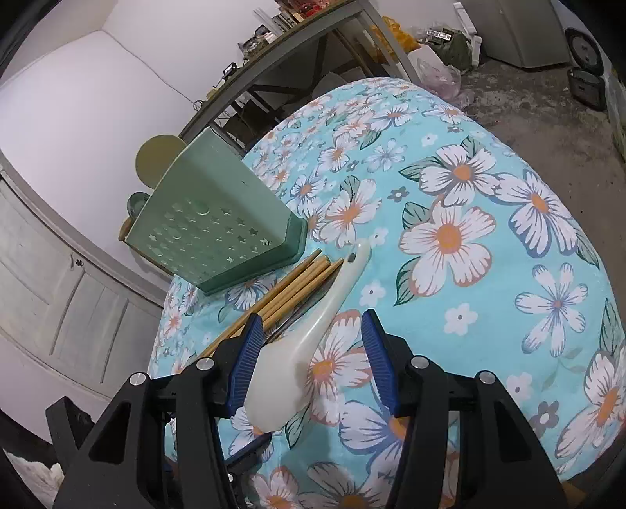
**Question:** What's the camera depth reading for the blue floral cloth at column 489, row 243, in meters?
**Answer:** 0.113 m.

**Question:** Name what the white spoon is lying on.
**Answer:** A floral tablecloth

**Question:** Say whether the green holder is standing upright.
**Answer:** No, it's on its side

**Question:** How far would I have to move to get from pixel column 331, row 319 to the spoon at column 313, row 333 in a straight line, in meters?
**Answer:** 0.016 m.

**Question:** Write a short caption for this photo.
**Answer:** Robot gripper reaching for utensils on a table

